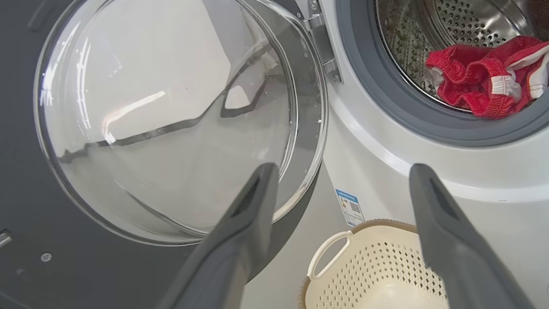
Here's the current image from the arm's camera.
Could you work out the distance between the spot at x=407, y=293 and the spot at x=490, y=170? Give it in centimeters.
28.1 cm
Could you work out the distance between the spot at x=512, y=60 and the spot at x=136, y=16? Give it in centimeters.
43.6 cm
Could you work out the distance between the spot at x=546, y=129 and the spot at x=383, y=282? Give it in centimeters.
38.9 cm
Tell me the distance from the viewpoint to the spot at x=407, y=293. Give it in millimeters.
564 mm
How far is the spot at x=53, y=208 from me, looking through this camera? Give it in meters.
0.282 m
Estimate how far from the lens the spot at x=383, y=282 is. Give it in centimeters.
59.0 cm
